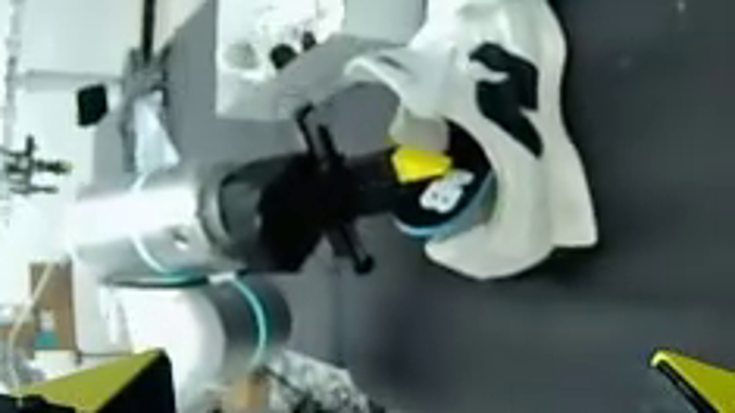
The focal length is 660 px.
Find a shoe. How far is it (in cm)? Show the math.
Pixel: (483, 67)
Opposite edges: (398, 143), (562, 81)
Size in the image = sqrt((562 - 398)**2 + (143 - 81)**2) = 175 px
Physical size ~ 13.7 cm
Depth = focal length * physical size / size in the image = 660 * 13.7 / 175 = 51.7 cm
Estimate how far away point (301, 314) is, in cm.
89.6
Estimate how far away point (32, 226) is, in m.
3.974
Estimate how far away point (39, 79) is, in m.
3.785
